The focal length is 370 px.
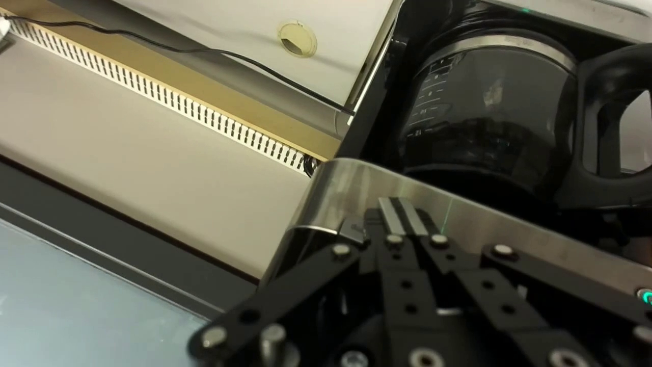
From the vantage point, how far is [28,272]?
56.1 cm

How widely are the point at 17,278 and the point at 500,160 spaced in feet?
2.206

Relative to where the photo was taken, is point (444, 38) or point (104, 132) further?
point (104, 132)

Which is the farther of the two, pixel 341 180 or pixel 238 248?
pixel 238 248

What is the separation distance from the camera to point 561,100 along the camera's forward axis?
252 millimetres

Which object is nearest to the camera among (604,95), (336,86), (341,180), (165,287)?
(341,180)

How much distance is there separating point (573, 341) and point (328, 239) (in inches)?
4.51

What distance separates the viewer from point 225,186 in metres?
0.616

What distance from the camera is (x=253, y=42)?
677mm

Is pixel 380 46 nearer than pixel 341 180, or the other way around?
pixel 341 180

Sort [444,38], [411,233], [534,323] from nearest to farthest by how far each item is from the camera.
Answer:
1. [534,323]
2. [411,233]
3. [444,38]

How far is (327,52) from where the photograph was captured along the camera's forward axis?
63.7cm

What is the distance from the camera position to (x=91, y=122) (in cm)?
61.4

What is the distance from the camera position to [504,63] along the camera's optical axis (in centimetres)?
27.0

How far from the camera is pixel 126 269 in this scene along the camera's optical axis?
53.4 cm

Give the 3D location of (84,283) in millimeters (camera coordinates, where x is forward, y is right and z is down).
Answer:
(574, -373, 151)

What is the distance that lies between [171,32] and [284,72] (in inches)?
9.44

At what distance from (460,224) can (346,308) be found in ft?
0.279

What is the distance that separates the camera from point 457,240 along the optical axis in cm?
17.7

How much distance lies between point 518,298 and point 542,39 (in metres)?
0.257

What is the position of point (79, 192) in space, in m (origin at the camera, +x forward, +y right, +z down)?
(0.558, -0.369, 0.012)

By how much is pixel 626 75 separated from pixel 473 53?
0.100 meters

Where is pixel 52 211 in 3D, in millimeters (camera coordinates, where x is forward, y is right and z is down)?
(533, -391, 38)
